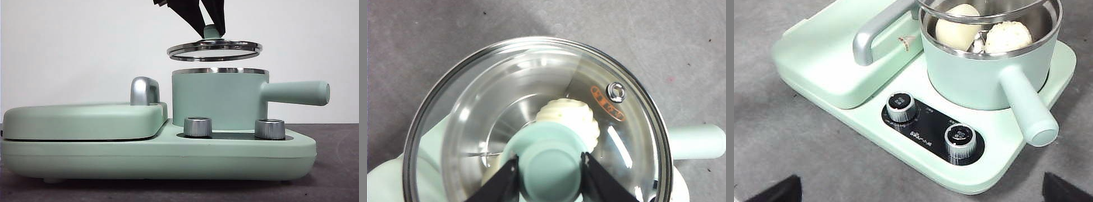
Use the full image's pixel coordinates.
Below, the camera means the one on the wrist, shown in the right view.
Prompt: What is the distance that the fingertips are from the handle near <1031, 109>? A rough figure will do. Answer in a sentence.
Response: That's about 9 in.

